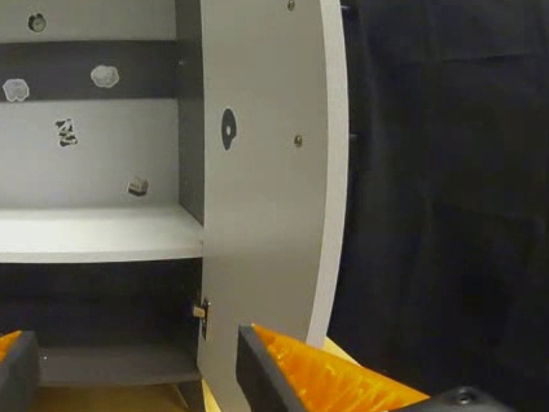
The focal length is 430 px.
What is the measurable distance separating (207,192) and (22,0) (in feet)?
1.729

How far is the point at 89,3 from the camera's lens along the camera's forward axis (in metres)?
0.590

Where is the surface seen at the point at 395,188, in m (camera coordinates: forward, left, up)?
(1.024, -0.314, 0.040)

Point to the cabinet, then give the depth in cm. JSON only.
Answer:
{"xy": [29, 232], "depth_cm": 47.1}

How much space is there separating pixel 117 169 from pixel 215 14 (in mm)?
406

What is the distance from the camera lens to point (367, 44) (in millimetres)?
1042

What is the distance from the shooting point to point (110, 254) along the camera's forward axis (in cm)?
43.3

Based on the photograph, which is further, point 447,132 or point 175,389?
point 447,132

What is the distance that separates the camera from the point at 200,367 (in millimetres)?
507

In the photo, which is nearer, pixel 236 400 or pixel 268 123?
pixel 268 123

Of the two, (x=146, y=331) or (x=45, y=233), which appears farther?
(x=146, y=331)

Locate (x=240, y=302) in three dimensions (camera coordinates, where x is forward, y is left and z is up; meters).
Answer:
(0.382, 0.028, -0.103)

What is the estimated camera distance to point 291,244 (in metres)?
0.283

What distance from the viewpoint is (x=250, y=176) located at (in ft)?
1.135

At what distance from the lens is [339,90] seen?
0.230 m

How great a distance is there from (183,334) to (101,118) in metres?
0.438

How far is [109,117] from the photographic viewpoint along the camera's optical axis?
65.9cm

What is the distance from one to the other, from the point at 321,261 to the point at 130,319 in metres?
0.493
